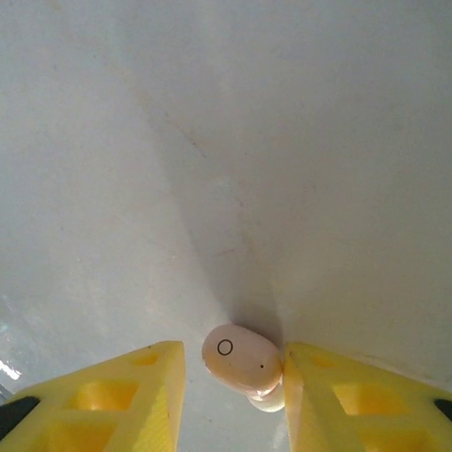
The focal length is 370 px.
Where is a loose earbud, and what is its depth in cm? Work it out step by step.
Location: (238, 358)
Endpoints: (232, 388), (268, 340)
Span in the image = √((268 − 232)² + (388 − 340)²) = 60 px
True span ≈ 1.5 cm
Distance = focal length × true span / span in the image = 370 × 1.5 / 60 = 9.2 cm
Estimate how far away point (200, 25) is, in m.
0.067
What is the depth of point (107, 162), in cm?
9.7
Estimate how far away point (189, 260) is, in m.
0.099
